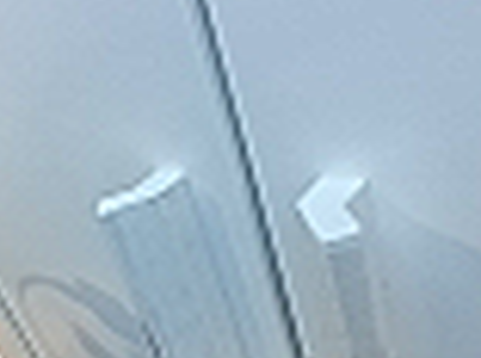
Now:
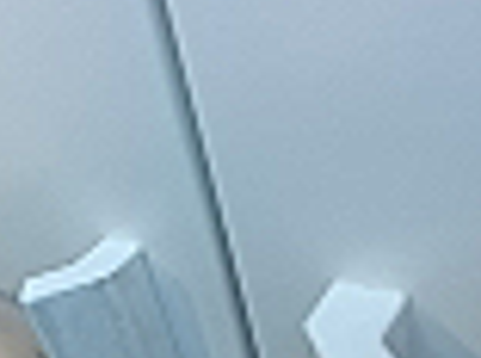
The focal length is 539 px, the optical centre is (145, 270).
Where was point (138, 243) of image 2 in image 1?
[180, 170]
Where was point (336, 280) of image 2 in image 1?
[322, 176]
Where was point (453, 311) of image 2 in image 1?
[396, 187]
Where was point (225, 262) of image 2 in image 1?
[244, 169]
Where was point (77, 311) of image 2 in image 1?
[136, 219]
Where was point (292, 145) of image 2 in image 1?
[284, 78]
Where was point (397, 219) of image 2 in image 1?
[354, 123]
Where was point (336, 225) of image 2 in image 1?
[316, 133]
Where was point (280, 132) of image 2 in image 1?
[276, 70]
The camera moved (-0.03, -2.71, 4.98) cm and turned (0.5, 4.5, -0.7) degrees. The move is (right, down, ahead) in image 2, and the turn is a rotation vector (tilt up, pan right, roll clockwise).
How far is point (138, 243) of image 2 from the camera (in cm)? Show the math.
In image 1: (180, 170)
Lens distortion: small
Corrected for the turn = (180, 170) rotated by (-0.5, -4.5, 0.7) degrees = (139, 175)
Parallax in y = 175 - 243 = -68 px
Pixels from centre = 175 - 270 = -95 px
Depth = (focal length · move down - pixels from centre · move ahead) / parallax = (539 · (-2.71) - (-95) · 4.98) / (-68) = (-1460.69 - (-473.1)) / (-68) = -987.59 / (-68) = 14.5 cm
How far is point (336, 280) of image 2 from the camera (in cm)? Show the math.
In image 1: (322, 176)
Lens distortion: small
Corrected for the turn = (322, 176) rotated by (-0.5, -4.5, 0.7) degrees = (277, 185)
Parallax in y = 185 - 280 = -95 px
Pixels from centre = 185 - 270 = -85 px
Depth = (focal length · move down - pixels from centre · move ahead) / parallax = (539 · (-2.71) - (-85) · 4.98) / (-95) = (-1460.69 - (-423.3)) / (-95) = -1037.39 / (-95) = 10.9 cm
